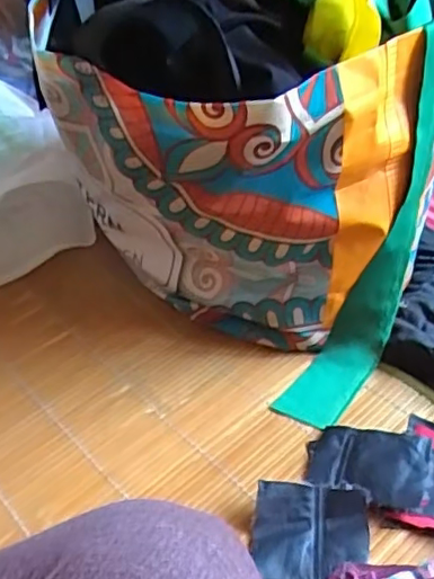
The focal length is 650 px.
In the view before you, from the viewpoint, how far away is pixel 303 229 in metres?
0.462

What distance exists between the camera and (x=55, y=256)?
2.078ft

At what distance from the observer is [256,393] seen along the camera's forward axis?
514 millimetres

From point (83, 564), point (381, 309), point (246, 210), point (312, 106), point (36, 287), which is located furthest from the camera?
point (36, 287)

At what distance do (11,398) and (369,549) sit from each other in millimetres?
294

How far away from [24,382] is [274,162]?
0.890 ft

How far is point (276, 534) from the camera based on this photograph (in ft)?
1.361

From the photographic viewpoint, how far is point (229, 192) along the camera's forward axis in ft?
1.422

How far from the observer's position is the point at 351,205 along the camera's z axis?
1.514 feet

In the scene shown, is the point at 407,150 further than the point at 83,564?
Yes

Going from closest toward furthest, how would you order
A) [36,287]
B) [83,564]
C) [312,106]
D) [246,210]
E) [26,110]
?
[83,564], [312,106], [246,210], [36,287], [26,110]

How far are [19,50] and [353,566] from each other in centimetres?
71.9

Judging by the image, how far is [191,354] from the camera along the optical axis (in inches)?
21.73

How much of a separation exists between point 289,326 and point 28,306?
23.6 cm

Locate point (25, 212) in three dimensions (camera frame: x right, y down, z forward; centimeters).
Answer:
(-19.5, -7.8, 67.0)

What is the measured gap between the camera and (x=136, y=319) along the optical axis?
0.579 m

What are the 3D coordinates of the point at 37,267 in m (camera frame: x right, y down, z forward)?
(-0.169, -0.020, 0.620)

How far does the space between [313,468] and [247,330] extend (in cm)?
14.4

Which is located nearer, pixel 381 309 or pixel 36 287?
pixel 381 309

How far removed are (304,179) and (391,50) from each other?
98 mm

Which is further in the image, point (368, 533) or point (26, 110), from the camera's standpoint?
point (26, 110)

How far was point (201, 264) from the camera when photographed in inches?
20.93

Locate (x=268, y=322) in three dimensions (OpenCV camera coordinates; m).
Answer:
(0.043, 0.027, 0.528)
